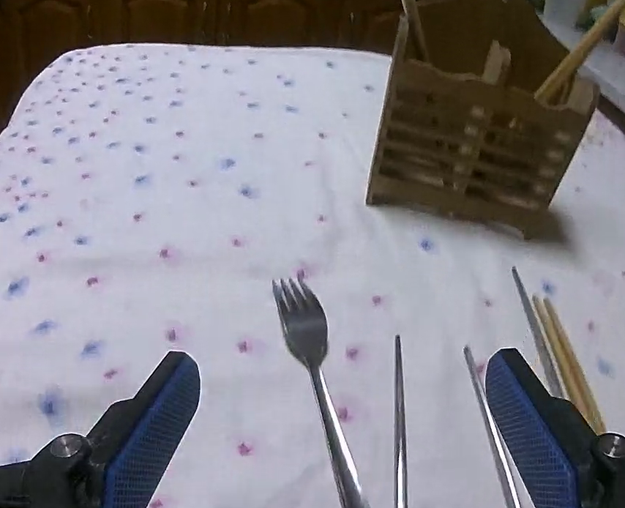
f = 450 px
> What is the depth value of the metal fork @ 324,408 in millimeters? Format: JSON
{"estimate_mm": 211}
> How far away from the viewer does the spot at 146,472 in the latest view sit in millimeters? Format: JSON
{"estimate_mm": 81}
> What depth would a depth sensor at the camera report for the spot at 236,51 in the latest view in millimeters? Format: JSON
{"estimate_mm": 527}
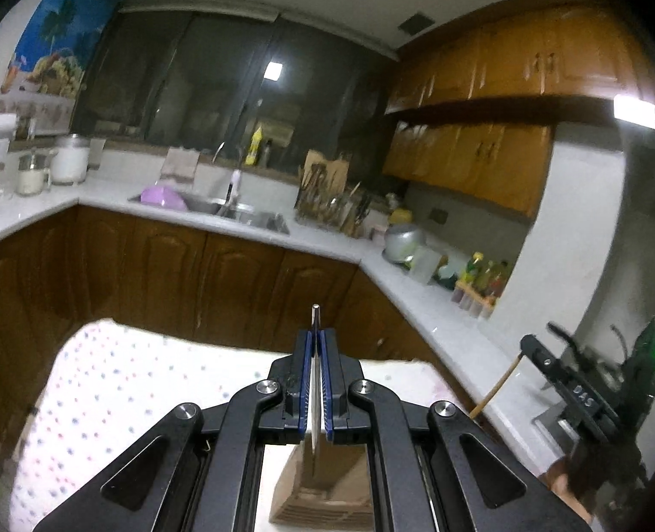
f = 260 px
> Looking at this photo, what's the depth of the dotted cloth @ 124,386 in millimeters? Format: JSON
{"estimate_mm": 284}
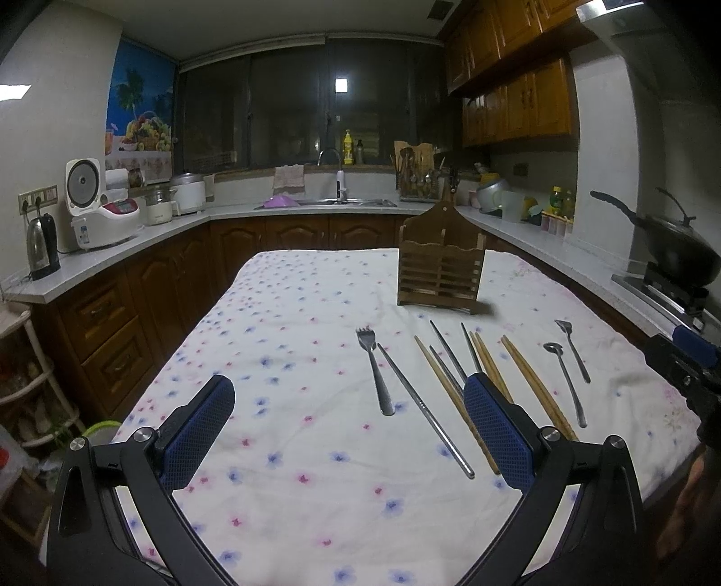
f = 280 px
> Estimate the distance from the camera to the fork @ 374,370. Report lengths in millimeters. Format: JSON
{"estimate_mm": 324}
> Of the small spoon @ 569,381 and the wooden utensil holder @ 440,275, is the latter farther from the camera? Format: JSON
{"estimate": true}
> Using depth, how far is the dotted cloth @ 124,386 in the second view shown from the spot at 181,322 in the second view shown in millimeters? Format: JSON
{"estimate_mm": 975}
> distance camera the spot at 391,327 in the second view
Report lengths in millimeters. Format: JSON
{"estimate_mm": 915}
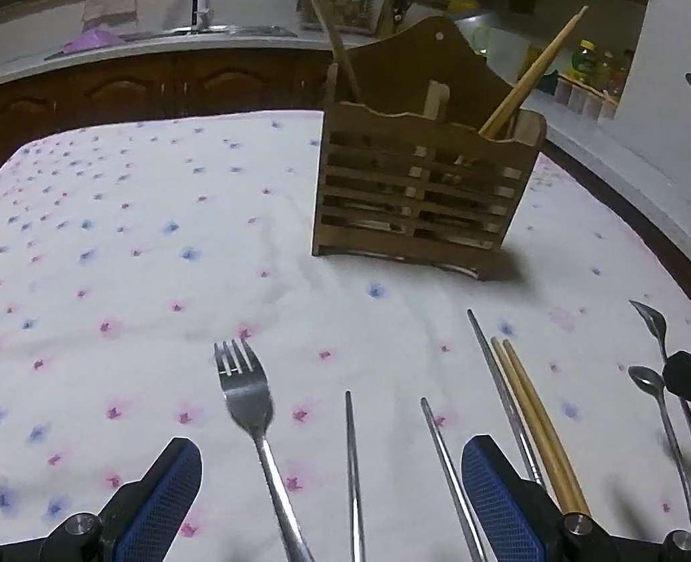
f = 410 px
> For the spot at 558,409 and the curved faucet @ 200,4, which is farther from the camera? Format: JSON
{"estimate": "curved faucet @ 200,4"}
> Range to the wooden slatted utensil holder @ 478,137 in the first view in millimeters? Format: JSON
{"estimate_mm": 287}
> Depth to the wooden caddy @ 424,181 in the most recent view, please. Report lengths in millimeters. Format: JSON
{"estimate_mm": 267}
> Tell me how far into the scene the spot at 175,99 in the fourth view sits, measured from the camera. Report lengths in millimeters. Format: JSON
{"estimate_mm": 1078}
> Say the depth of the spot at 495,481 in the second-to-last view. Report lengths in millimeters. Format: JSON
{"estimate_mm": 172}
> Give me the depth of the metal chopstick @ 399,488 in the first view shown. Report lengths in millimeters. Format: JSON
{"estimate_mm": 183}
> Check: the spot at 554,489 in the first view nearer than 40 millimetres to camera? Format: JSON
{"estimate": false}
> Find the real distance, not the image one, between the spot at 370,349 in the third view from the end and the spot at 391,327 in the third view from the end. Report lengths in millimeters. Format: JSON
{"estimate_mm": 154}
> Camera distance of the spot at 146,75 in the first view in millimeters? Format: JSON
{"estimate_mm": 468}
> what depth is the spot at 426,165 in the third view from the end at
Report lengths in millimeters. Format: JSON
{"estimate_mm": 1305}
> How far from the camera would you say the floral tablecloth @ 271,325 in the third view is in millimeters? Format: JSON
{"estimate_mm": 417}
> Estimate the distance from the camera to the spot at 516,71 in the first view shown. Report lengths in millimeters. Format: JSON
{"estimate_mm": 303}
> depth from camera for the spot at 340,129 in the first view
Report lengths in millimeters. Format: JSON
{"estimate_mm": 416}
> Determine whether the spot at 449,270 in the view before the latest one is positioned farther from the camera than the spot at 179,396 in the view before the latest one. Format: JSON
{"estimate": true}
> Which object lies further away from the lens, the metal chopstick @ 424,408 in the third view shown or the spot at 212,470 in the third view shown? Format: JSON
{"estimate": "metal chopstick @ 424,408 in the third view shown"}
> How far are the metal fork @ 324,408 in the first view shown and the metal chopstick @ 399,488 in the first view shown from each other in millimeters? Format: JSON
{"estimate_mm": 54}
